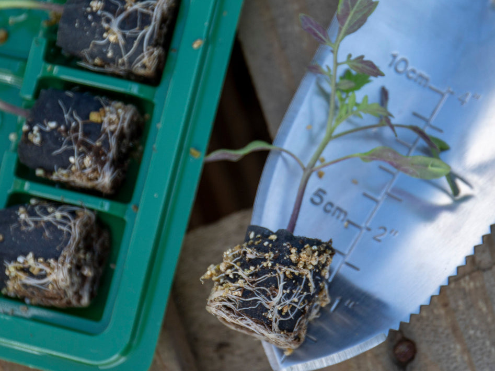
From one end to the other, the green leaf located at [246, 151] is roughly 3 centimetres.
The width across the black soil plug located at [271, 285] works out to 4 centimetres.
